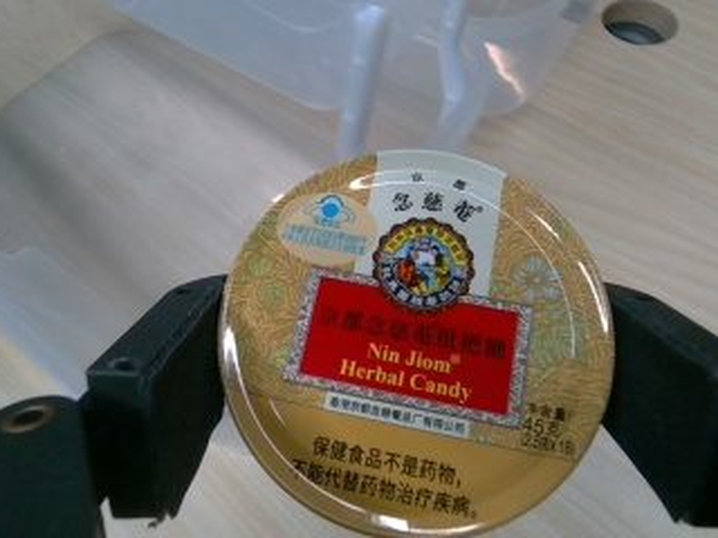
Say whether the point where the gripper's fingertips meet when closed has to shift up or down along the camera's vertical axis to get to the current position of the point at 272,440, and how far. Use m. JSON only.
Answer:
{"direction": "down", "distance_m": 0.021}

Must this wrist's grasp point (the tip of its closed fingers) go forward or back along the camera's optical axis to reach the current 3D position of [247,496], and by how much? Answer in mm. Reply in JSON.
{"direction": "forward", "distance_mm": 100}

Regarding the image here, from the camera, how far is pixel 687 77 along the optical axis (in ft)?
1.008

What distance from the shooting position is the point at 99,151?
312 millimetres

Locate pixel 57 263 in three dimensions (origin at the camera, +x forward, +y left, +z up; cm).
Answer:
(27.5, 17.2, 0.3)

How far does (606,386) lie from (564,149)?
0.241m

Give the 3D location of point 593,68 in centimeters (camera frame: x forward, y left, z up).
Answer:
(31.6, -15.2, 13.1)

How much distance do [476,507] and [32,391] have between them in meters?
0.248

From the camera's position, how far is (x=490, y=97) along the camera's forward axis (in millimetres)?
310

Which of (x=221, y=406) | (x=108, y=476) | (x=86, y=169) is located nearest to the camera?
(x=108, y=476)

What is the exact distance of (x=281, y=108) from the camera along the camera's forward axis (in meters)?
0.318

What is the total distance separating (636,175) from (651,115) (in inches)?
1.96

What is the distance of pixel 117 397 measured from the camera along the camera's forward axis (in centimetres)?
6.4

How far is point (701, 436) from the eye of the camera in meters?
0.067

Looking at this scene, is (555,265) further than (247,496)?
No

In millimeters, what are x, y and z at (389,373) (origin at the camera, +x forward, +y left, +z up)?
(80, -5, -17)

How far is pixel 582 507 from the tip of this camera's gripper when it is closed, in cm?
15.2

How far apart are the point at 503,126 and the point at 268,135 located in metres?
0.146

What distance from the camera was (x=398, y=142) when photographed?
0.977ft

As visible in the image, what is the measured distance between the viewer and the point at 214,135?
1.021 ft

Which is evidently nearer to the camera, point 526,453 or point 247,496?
point 526,453

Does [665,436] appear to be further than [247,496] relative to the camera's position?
No

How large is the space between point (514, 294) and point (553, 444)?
2.5cm

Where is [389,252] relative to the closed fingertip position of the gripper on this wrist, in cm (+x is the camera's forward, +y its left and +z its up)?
(-2.8, 0.3, 0.9)

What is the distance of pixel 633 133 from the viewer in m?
0.289

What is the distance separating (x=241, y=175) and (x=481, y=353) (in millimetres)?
243

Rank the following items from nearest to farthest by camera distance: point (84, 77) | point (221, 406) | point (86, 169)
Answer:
point (221, 406), point (86, 169), point (84, 77)
